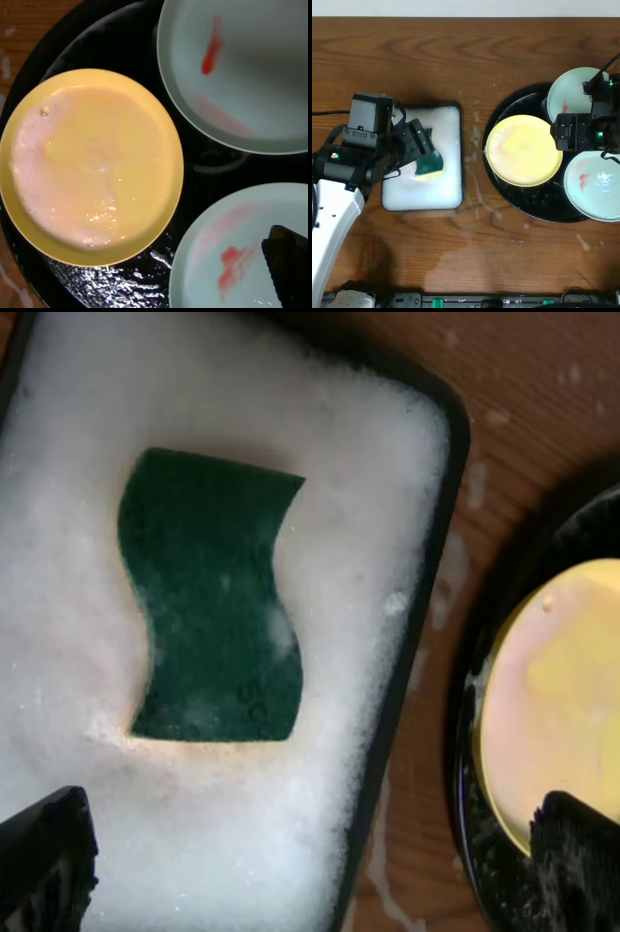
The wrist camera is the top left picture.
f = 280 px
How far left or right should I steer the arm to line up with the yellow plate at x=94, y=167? Should be 2.8cm left.
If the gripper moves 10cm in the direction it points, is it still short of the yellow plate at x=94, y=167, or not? yep
